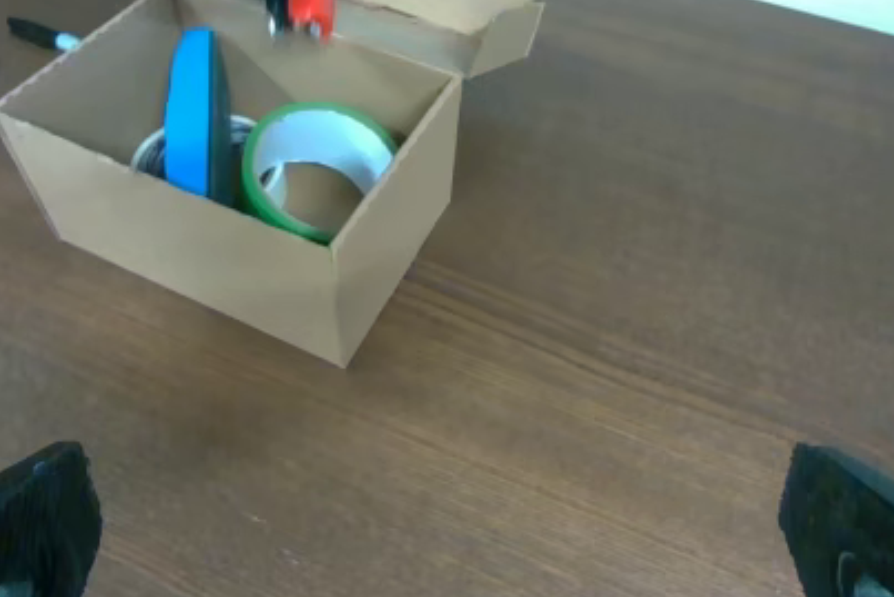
Question: how much further forward from the fingertips to the box seen at [198, 249]
Tell me briefly.
Answer: 24.2 cm in the pointing direction.

Question: Test item: indicate whether the box seen at [198, 249] is located left or right of the gripper. Tell me briefly.
Answer: Hmm, left.

Question: Project the fingertip-to-green tape roll seen at [327, 136] vector onto the approach axis: how long is it? Tell me briefly.
Answer: About 32.7 cm, forward only.

Question: Sideways adjustment for the green tape roll seen at [327, 136]? Tell me briefly.
Answer: About 7.1 cm left, I think.

